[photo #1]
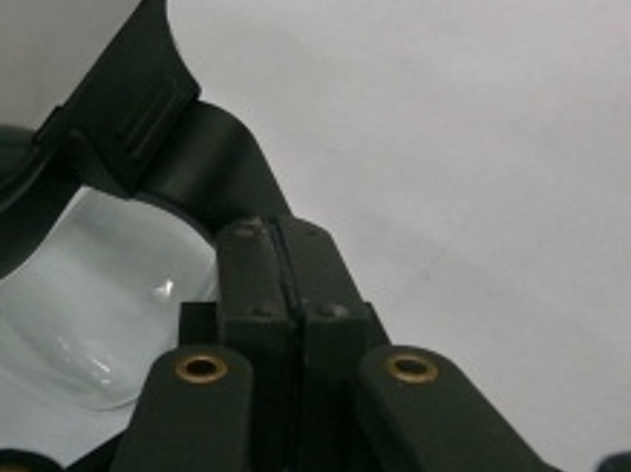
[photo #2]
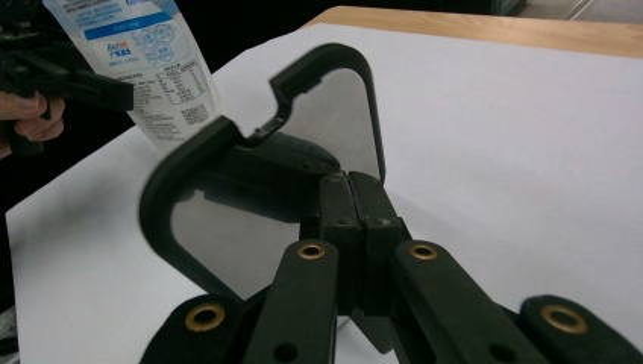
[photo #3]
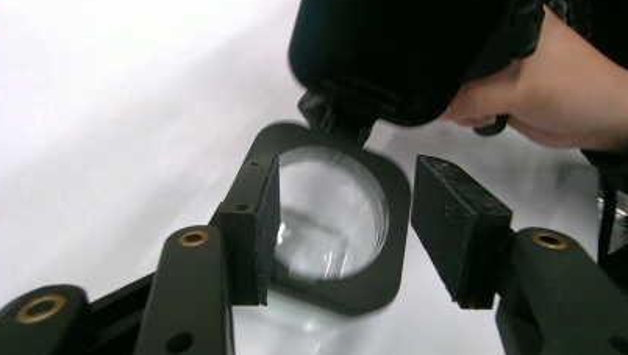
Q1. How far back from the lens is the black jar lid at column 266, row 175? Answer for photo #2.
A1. 102mm

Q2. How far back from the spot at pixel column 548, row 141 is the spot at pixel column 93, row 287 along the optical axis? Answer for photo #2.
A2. 39mm

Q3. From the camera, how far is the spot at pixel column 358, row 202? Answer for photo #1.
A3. 173mm

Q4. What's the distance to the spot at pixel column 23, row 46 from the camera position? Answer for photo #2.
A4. 257mm

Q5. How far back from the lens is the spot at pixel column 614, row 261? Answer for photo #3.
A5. 265mm

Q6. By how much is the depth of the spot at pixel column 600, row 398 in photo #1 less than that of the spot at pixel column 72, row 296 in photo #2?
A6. 142mm

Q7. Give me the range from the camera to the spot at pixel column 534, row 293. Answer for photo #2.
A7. 176mm

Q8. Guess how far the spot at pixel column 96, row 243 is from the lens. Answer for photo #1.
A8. 181mm

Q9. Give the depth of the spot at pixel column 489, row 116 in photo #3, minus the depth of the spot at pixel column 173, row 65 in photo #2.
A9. -48mm

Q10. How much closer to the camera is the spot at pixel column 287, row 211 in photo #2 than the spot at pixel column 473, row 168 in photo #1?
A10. 52mm

